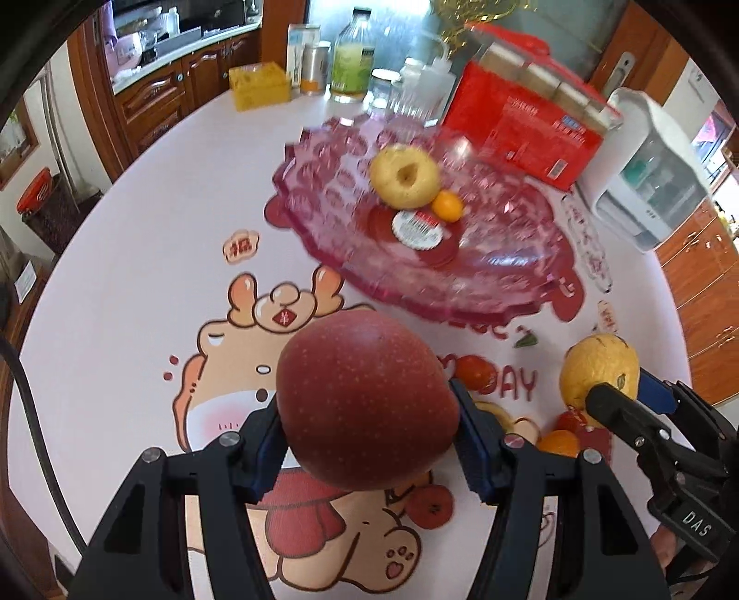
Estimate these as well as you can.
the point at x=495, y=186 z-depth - 0.291 metres.
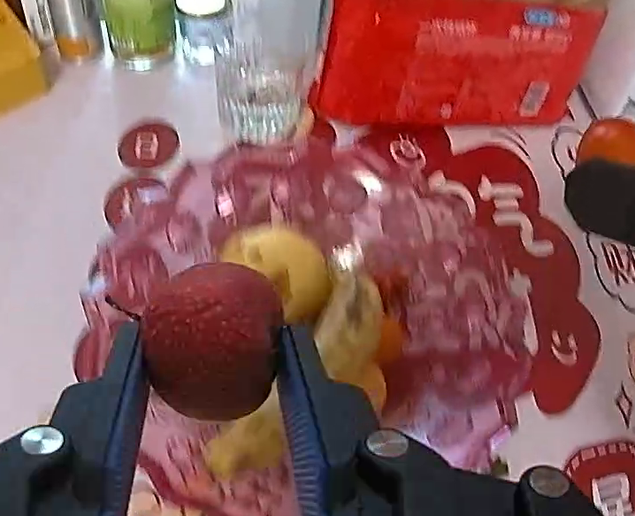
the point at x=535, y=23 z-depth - 0.423 metres.
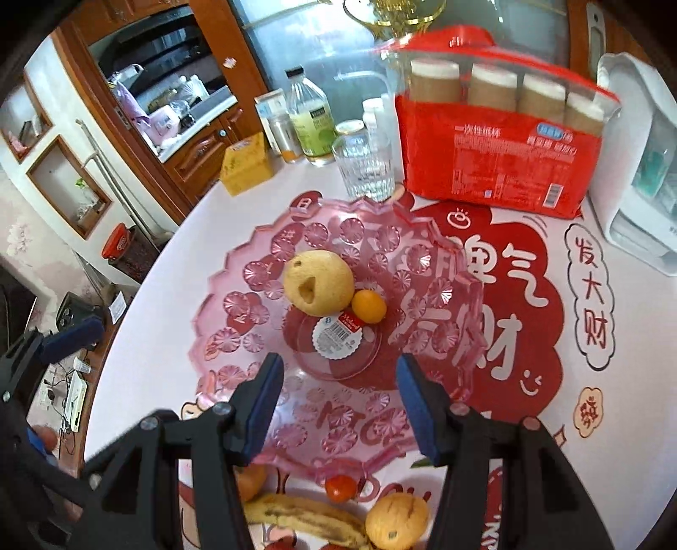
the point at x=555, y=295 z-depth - 0.228 metres.
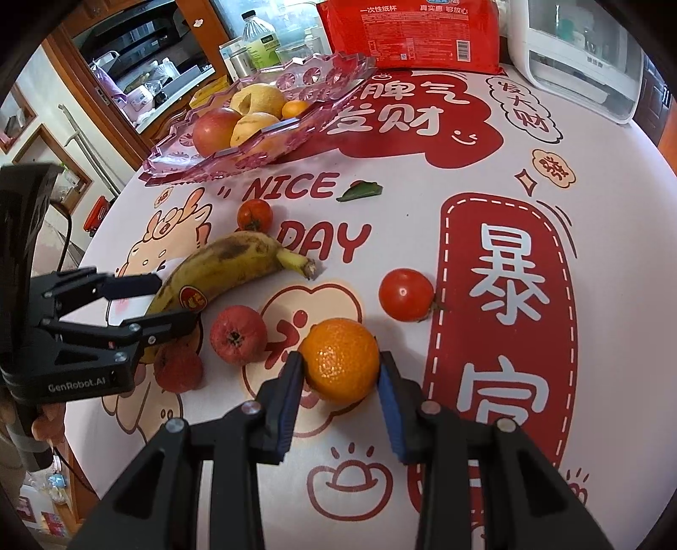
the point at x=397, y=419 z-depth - 0.077 metres.
